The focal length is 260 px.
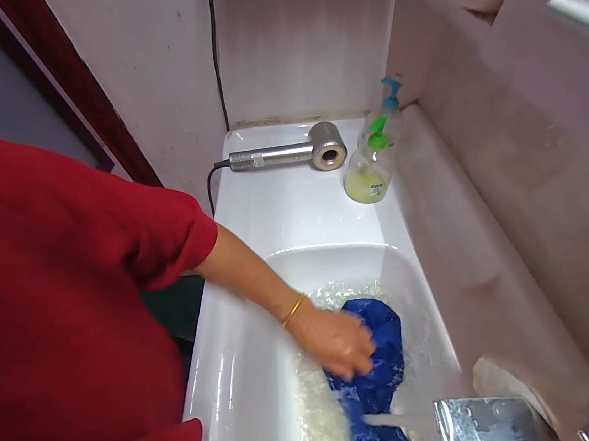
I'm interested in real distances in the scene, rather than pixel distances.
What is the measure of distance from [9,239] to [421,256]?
2.447 feet

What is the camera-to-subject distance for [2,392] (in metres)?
0.139

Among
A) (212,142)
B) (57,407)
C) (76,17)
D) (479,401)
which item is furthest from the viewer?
(212,142)

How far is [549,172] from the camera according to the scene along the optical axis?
507 millimetres

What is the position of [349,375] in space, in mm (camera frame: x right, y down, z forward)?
(81, 228, 383)

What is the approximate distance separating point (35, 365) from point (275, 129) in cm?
61.3

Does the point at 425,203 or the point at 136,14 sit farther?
the point at 425,203

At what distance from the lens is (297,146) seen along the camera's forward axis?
0.571m

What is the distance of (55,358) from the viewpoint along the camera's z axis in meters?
0.162

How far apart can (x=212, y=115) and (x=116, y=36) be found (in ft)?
0.739

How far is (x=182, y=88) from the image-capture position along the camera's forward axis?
23.45 inches

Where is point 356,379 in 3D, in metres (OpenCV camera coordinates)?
(0.103, 0.263, 0.432)

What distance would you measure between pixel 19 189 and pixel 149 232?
110 mm

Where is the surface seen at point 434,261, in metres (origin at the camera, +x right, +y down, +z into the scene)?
(0.362, 0.107, 0.675)

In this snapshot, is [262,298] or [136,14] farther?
[136,14]

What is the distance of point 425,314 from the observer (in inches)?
16.57

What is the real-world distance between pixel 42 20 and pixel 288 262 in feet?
2.091

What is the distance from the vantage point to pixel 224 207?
69.7 centimetres

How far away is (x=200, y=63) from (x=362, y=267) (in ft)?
1.760

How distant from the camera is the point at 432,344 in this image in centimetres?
40.3

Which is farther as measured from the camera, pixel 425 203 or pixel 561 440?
pixel 425 203

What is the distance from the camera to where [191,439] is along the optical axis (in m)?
0.246

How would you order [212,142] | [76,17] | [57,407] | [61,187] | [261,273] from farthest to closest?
[212,142]
[76,17]
[261,273]
[61,187]
[57,407]
